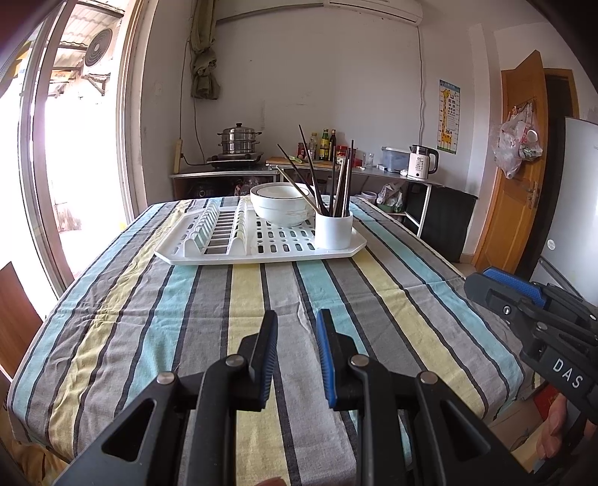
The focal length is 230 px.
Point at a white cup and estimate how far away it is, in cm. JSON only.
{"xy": [333, 231], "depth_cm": 39.0}
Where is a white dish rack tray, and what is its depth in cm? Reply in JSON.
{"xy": [212, 235], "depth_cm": 45.1}
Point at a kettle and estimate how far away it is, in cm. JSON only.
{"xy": [420, 154], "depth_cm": 123.4}
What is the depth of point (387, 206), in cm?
169.4
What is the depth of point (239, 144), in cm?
136.9
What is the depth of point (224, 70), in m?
1.32
